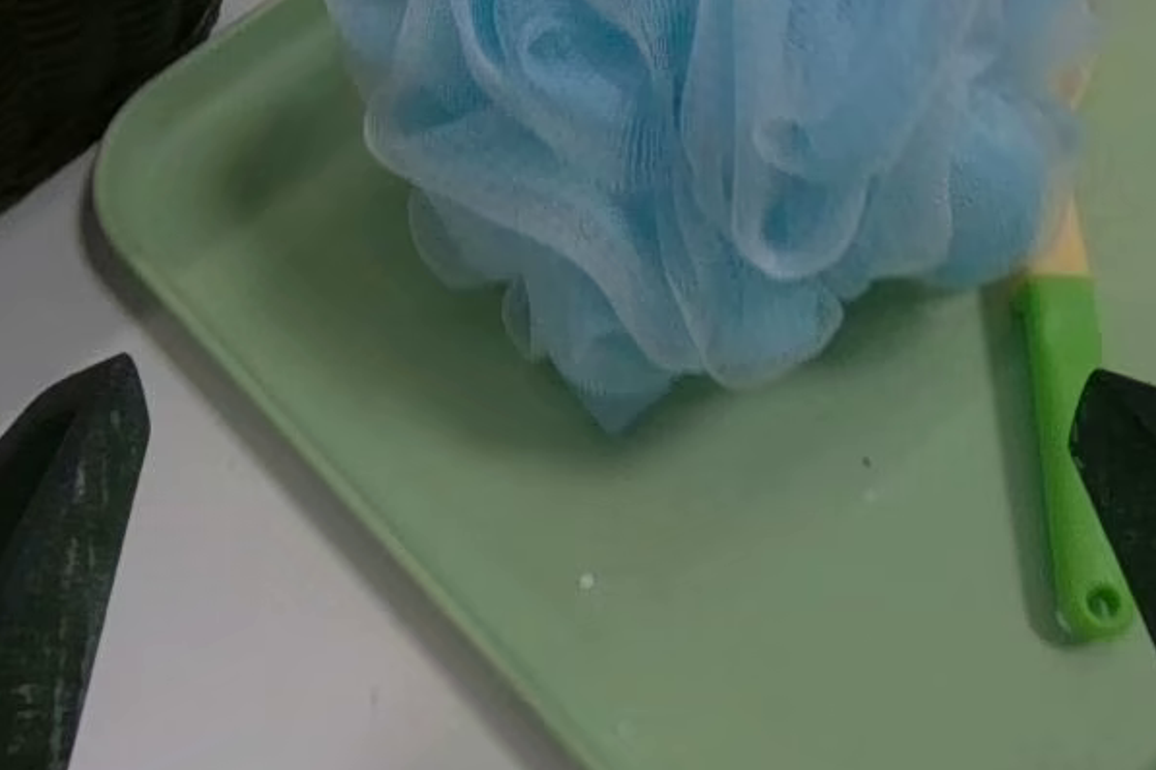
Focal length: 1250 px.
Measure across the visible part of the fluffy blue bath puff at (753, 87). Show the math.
True span ≈ 12.6 cm
Edges: (361, 87), (1058, 87)
Apparent span = 1058 − 361 = 697 px
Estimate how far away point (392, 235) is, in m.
0.289
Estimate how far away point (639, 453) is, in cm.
26.4
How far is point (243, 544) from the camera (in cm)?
26.3
